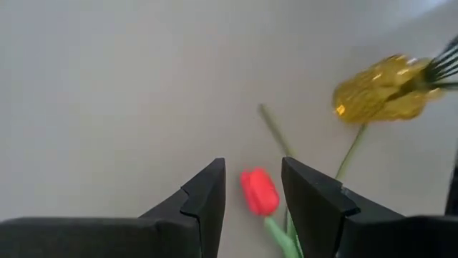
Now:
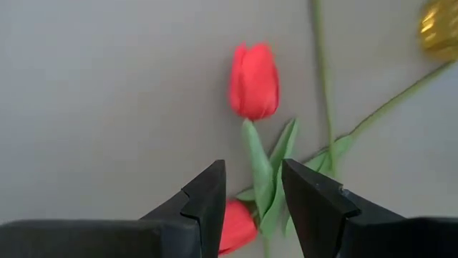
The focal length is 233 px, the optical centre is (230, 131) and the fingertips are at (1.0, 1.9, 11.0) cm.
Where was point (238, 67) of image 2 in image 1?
[248, 186]
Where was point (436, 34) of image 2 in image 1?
[349, 114]
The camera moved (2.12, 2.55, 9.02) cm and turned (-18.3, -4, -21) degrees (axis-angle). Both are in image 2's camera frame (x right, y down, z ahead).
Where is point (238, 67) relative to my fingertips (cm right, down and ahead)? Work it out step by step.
Match in image 1: (248, 186)
Lens distortion: small
Without the rotation = (248, 186) rotated by (18.3, 4, 21) degrees = (256, 118)
Disparity in y = 118 - 67 = 51 px
Pixels from centre = 118 - 131 = -13 px
Depth = (focal length * move down - pixels from centre * move ahead) / disparity = (233 * 2.55 - (-13) * 9.02) / 51 = (594.15 - (-117.26)) / 51 = 711.41 / 51 = 13.9 cm
Right of the camera = (x - centre x) * depth / focal length = (238 - 230) * 13.9 / 233 = 0.5 cm
Down from the camera = (y - centre y) * depth / focal length = (67 - 131) * 13.9 / 233 = -3.8 cm
From the fingertips = (right, down, depth) - fingertips = (0.5, -3.8, 13.9) - (1.0, 1.9, 11.0) = (-0.5, -5.7, 2.9) cm
Between the fingers? no
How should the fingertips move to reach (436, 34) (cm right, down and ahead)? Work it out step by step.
Match in image 1: (349, 114)
Lens distortion: small
Without the rotation = (349, 114) rotated by (18.3, 4, 21) degrees = (388, 87)
Disparity in y = 87 - 34 = 53 px
Pixels from centre = 87 - 131 = -44 px
Depth = (focal length * move down - pixels from centre * move ahead) / disparity = (233 * 2.55 - (-44) * 9.02) / 53 = (594.15 - (-396.88)) / 53 = 991.03 / 53 = 18.7 cm
Right of the camera: about 16.8 cm
Down from the camera: about -7.9 cm
From the fingertips = (right, down, depth) - fingertips = (16.8, -7.9, 18.7) - (1.0, 1.9, 11.0) = (15.8, -9.8, 7.7) cm
Between the fingers? no
